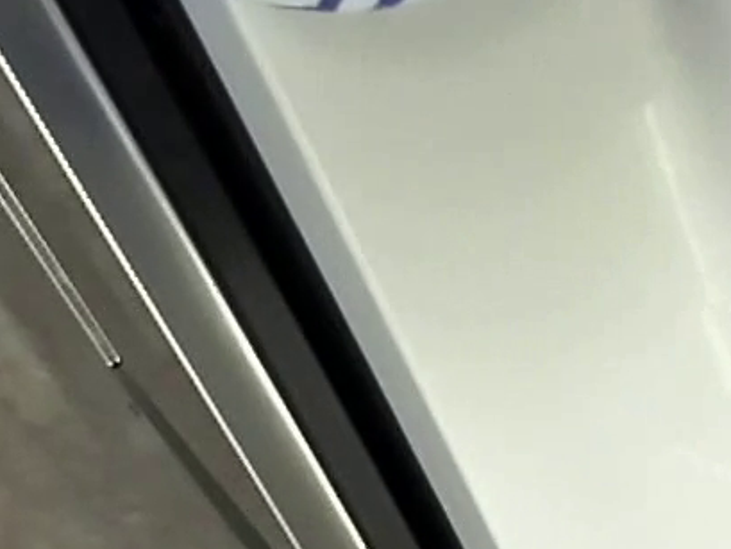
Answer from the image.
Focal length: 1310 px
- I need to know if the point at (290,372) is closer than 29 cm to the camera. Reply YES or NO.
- NO.
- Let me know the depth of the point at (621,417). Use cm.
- 36.7 cm.
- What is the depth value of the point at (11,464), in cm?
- 121.4 cm.
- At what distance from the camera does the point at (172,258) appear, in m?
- 0.359 m.
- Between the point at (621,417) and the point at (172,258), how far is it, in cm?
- 12.8 cm.
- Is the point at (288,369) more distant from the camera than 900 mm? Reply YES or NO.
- NO.
